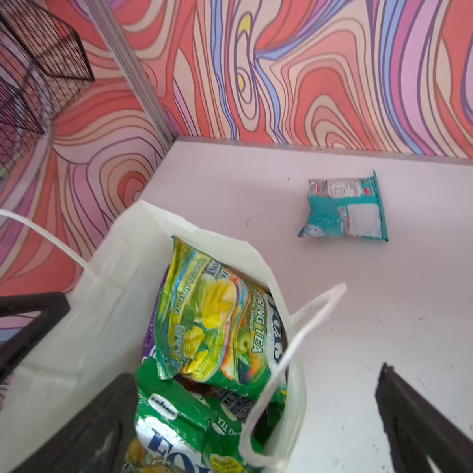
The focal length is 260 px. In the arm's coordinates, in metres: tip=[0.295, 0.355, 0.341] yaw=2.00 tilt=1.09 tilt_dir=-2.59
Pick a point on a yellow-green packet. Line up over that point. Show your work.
Yellow-green packet: at (213, 320)
Going straight down, the gripper lands at: (309, 423)
Error right in the picture ≈ -0.068 m
Error up in the picture ≈ 0.067 m
Picture right, in the arm's axes = (cos(yaw), sin(yaw)) = (cos(2.00), sin(2.00)) = (-0.416, 0.909)
Picture up, in the arm's axes = (-sin(yaw), cos(yaw)) = (-0.909, -0.416)
Move = error right × picture right + error up × picture up = -0.068 × (-0.416, 0.909) + 0.067 × (-0.909, -0.416) = (-0.033, -0.090) m
Target = tip + move = (0.295, 0.355) + (-0.033, -0.090) = (0.262, 0.265) m
Distance to move = √((-0.033)² + (-0.090)²) = 0.096 m
Already lined up (within 0.02 m)? 0.096 ≥ 0.02, so no
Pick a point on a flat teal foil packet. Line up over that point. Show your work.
Flat teal foil packet: at (343, 209)
Going straight down, the gripper lands at: (309, 423)
Error right in the picture ≈ 0.093 m
Error up in the picture ≈ 0.293 m
Picture right, in the arm's axes = (cos(yaw), sin(yaw)) = (cos(2.00), sin(2.00)) = (-0.416, 0.909)
Picture up, in the arm's axes = (-sin(yaw), cos(yaw)) = (-0.909, -0.416)
Move = error right × picture right + error up × picture up = 0.093 × (-0.416, 0.909) + 0.293 × (-0.909, -0.416) = (-0.305, -0.037) m
Target = tip + move = (0.295, 0.355) + (-0.305, -0.037) = (-0.010, 0.318) m
Distance to move = √((-0.305)² + (-0.037)²) = 0.307 m
Already lined up (within 0.02 m)? 0.307 ≥ 0.02, so no
